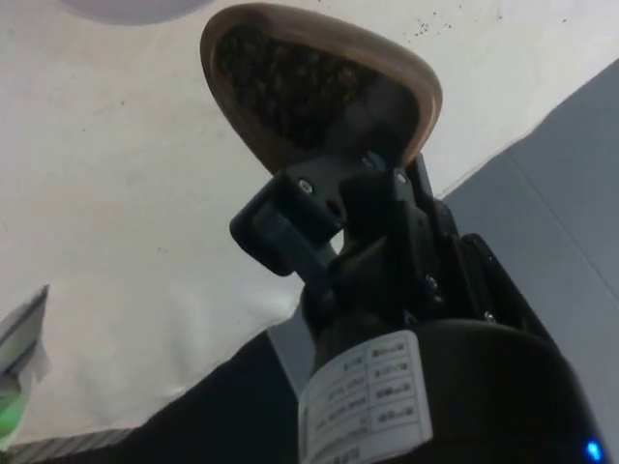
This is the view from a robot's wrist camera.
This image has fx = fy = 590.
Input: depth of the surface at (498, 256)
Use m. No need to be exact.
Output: Around 1.34 m.
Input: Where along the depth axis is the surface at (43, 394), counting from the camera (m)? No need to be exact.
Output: 0.75 m or so.
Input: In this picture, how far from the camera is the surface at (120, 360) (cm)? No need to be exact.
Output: It's roughly 77 cm from the lens.
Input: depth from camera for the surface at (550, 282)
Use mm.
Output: Estimated at 1279 mm.
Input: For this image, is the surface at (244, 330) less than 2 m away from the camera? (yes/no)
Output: Yes
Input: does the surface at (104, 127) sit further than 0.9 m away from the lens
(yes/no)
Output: No
